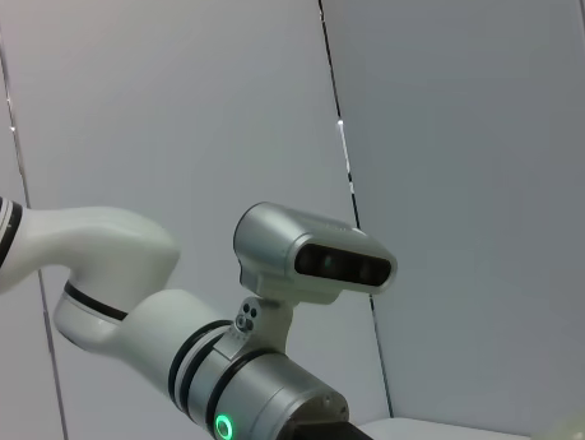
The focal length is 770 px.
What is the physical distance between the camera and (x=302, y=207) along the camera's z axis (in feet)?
3.246

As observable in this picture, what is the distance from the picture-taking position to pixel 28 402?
821 mm

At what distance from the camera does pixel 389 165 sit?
0.947 m

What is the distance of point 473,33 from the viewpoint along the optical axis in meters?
0.796

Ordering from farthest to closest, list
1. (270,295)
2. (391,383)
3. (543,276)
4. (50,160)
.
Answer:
(391,383) > (50,160) > (543,276) > (270,295)

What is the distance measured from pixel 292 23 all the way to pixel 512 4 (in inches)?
13.62

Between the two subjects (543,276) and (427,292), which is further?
(427,292)

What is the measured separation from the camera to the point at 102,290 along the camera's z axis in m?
0.525

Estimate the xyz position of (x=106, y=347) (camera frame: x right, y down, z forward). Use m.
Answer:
(-0.126, 0.086, 0.524)

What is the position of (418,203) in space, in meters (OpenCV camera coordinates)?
(0.149, -0.020, 0.906)

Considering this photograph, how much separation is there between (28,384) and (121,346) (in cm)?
36.4

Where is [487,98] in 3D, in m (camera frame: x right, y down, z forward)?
(0.199, -0.123, 0.789)

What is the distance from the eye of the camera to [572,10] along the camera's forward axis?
0.686 meters

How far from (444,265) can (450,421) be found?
0.188 metres

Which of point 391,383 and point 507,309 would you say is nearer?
point 507,309

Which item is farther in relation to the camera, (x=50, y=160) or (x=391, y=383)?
(x=391, y=383)

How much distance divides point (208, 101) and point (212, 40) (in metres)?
0.078

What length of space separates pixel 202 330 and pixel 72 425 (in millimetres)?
428

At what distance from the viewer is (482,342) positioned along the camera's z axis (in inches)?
32.95

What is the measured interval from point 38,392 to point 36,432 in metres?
0.042

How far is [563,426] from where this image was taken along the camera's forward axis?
0.607 meters

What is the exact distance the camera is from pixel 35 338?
83.2 cm

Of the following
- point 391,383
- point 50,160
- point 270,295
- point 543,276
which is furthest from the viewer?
point 391,383
